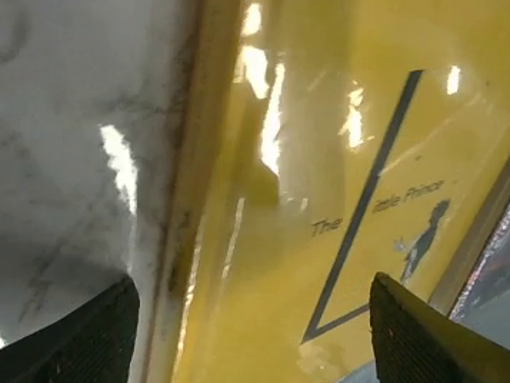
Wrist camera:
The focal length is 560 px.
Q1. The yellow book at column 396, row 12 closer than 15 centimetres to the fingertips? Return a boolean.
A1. True

